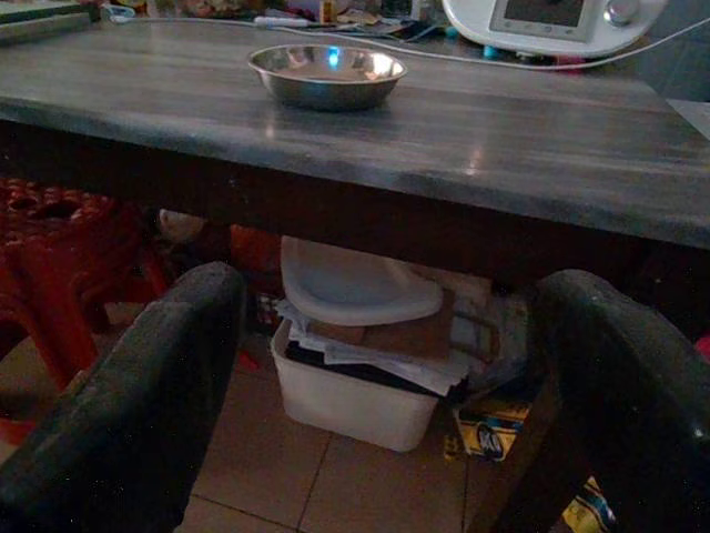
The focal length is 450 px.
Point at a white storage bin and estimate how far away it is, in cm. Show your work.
Position in the image: (381, 415)
Edges: (275, 362), (422, 438)
Size in the image = sqrt((422 - 275)^2 + (438 - 362)^2) = 165 px
Actual size: about 30.7 cm
Distance = focal length * actual size / size in the image = 450 * 30.7 / 165 = 83.7 cm
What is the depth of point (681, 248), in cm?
27.2
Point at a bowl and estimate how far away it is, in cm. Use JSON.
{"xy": [316, 69], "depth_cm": 42.2}
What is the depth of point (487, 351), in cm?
76.4
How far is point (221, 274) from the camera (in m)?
0.091
